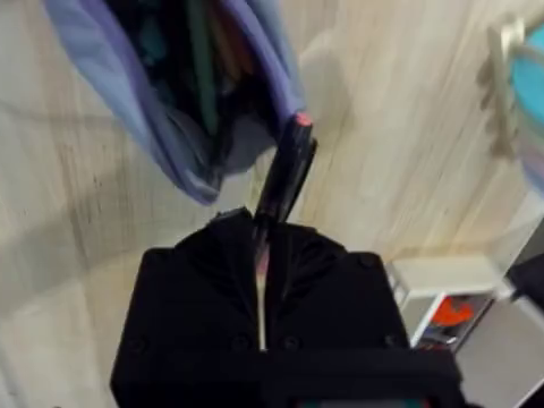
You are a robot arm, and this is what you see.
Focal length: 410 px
Between the spot at pixel column 79, row 247 and the soft lavender fabric pouch at column 190, row 92, the distance is 17.1cm.
Between the spot at pixel column 357, row 33 and the spot at pixel column 79, row 247, the greater distance from the camera belongs to the spot at pixel column 79, row 247.
In this image, the depth of the spot at pixel column 181, row 169 is roughly 21.6cm.
The distance separating the spot at pixel column 275, row 45 and the spot at pixel column 181, row 169 is roughly 7.8cm.
Between the spot at pixel column 322, row 119 and the soft lavender fabric pouch at column 190, row 92, the one more in the foreground is the soft lavender fabric pouch at column 190, row 92.
